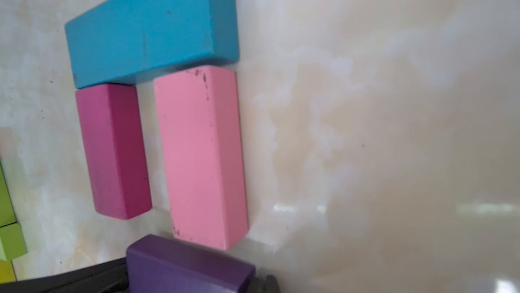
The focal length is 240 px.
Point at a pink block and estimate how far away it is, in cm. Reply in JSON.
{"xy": [195, 94], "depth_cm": 7.8}
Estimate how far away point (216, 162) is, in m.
0.08
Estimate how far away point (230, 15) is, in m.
0.08
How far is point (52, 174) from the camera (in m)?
0.17
